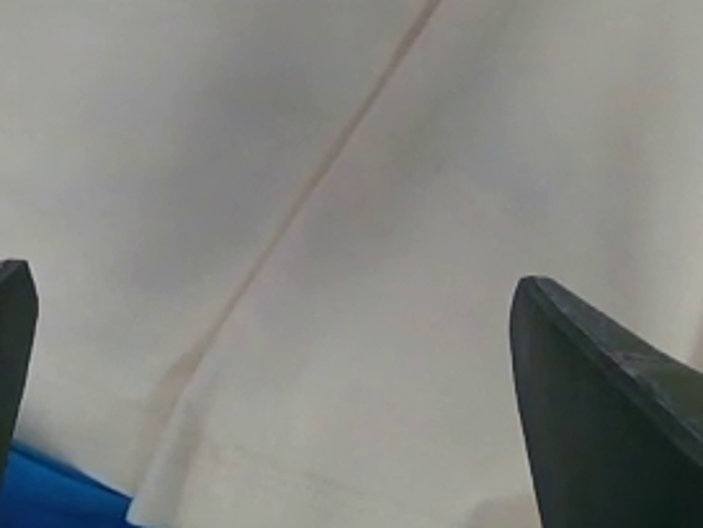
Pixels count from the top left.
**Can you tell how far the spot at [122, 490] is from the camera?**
About 10.5 in.

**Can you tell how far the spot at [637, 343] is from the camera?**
About 4.5 in.

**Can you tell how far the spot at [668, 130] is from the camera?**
About 9.5 in.

